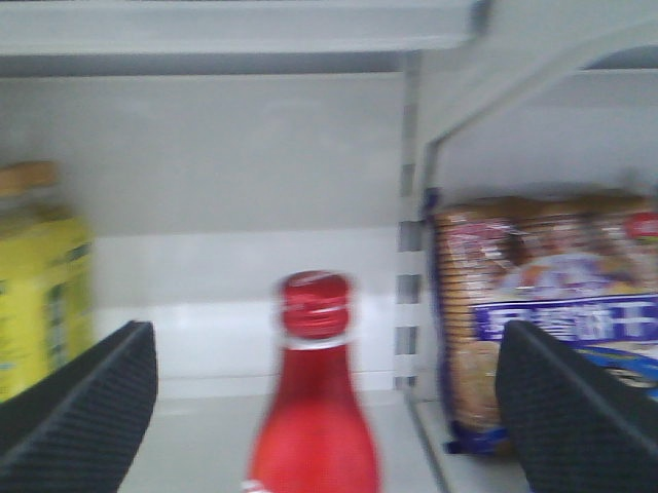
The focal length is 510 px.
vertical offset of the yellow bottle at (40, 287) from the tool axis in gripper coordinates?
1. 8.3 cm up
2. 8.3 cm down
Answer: 2.
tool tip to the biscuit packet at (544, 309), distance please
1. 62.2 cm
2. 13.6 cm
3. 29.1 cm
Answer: 3.
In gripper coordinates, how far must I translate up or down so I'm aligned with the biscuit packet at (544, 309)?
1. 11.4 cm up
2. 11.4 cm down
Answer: 2.
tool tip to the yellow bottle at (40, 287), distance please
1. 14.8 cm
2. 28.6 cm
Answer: 2.
